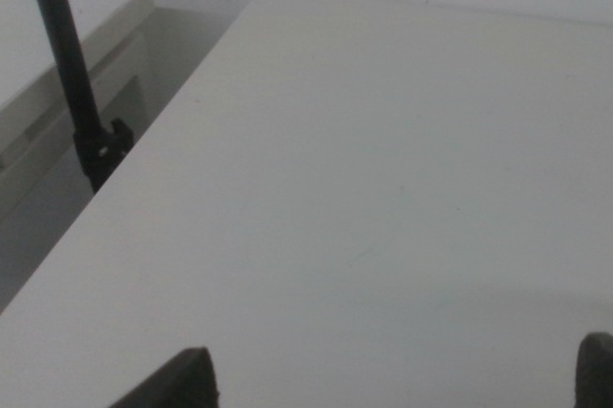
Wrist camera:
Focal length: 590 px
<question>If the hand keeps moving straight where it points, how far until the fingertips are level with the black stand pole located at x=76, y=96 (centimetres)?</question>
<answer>approximately 34.1 centimetres</answer>
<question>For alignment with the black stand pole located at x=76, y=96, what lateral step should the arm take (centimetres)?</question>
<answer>left by 22.6 centimetres</answer>
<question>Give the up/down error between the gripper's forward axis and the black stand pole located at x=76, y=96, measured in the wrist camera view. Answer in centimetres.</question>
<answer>up by 0.9 centimetres</answer>
